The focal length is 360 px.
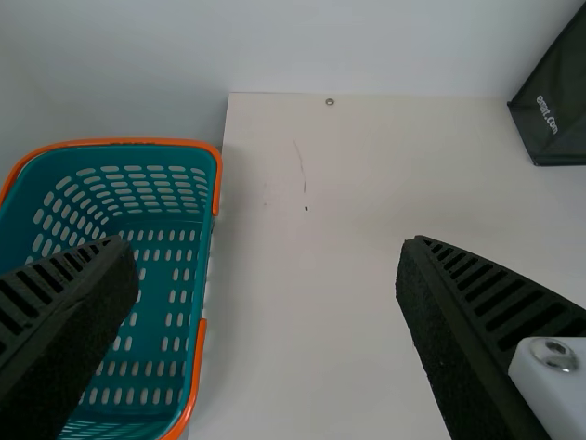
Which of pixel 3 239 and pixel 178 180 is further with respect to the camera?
pixel 178 180

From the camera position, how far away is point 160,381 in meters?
0.521

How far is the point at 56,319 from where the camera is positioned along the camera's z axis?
0.077m

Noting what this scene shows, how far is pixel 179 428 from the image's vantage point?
1.020 feet

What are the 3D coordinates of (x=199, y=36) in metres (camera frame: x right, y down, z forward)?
(-0.137, -0.268, 0.521)

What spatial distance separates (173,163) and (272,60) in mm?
221

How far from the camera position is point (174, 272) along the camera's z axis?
0.607m

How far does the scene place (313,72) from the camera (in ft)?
1.893

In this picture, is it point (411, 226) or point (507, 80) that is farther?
point (507, 80)

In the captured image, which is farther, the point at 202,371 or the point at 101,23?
the point at 101,23

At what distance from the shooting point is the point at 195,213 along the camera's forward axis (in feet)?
2.069

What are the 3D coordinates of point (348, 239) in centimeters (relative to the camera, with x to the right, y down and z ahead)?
(7.4, 2.5, 48.5)

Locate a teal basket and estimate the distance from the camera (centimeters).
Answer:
(186,268), 61.1 centimeters

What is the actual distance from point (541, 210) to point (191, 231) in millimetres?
549

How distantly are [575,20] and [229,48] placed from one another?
48.1cm

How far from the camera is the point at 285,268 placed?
0.464m

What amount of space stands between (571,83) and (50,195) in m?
0.723

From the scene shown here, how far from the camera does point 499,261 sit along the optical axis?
47.4 centimetres
